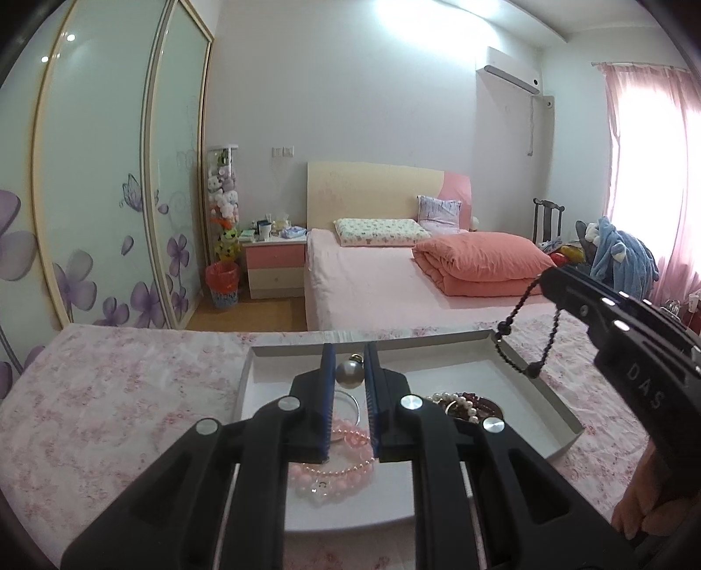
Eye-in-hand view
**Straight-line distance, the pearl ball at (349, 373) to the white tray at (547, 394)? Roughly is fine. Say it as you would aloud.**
Twenty-six centimetres

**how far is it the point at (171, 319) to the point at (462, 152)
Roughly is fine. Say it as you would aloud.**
Two hundred sixty-seven centimetres

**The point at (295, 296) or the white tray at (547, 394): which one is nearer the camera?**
The white tray at (547, 394)

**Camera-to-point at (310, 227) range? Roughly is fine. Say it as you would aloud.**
Two hundred eleven centimetres

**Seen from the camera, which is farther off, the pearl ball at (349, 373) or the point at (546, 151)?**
The point at (546, 151)

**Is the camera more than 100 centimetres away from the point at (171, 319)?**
Yes

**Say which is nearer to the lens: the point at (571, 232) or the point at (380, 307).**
The point at (380, 307)

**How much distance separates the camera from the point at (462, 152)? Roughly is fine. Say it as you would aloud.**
Two hundred twelve centimetres

